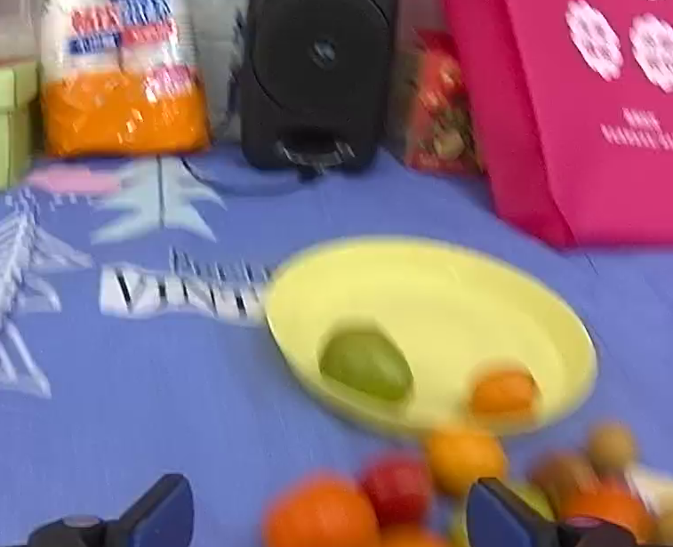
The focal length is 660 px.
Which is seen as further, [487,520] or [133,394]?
[133,394]

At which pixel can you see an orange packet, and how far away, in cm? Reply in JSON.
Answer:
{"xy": [121, 17], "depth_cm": 51.9}

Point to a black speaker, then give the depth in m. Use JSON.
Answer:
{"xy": [318, 36], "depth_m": 0.528}

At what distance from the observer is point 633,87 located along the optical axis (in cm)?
56.4

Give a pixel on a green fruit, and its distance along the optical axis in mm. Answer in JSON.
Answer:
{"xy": [364, 364], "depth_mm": 299}

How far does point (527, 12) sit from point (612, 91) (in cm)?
11.1

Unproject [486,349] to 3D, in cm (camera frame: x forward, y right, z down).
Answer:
(37.6, 8.7, 4.4)

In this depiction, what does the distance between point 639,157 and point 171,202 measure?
0.408m

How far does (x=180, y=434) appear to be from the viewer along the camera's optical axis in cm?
27.6

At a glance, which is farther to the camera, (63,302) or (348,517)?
(63,302)

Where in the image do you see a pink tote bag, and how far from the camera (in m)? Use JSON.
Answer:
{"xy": [580, 36], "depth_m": 0.541}

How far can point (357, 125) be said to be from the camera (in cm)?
57.1

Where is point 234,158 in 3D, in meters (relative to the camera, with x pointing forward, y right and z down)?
(0.595, -0.093, -0.105)

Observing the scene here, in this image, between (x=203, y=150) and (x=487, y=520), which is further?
(x=203, y=150)

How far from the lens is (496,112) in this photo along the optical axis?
20.95 inches

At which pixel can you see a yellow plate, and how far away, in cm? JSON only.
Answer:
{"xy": [482, 293], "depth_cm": 43.0}

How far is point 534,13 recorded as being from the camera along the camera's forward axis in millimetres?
515

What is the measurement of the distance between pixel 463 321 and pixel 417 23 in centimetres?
39.1

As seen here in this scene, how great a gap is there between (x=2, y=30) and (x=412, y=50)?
399mm

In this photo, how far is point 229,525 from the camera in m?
0.236

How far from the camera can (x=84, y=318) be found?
0.338 m

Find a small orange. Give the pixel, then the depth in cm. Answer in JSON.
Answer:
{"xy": [500, 390], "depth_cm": 30.7}

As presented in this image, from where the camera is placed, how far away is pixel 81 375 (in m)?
0.298
